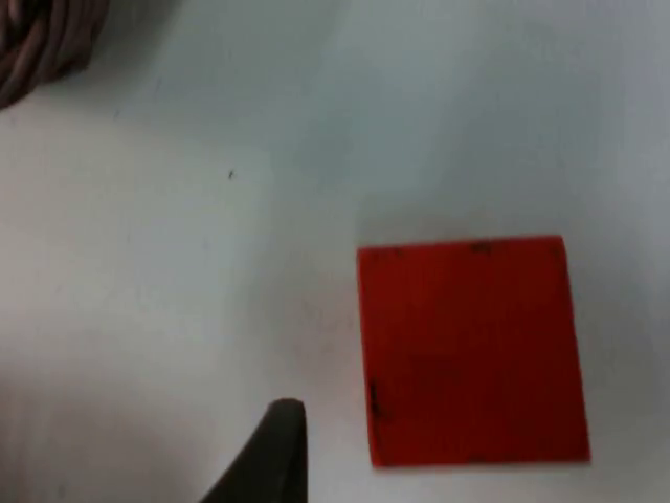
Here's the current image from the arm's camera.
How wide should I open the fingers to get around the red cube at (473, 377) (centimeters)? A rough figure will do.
Roughly 5 centimeters.
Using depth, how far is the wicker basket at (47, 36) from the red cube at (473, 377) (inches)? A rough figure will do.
~5 inches
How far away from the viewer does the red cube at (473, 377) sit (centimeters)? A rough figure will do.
Approximately 15 centimeters.
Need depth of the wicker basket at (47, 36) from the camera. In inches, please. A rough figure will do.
Around 6 inches.
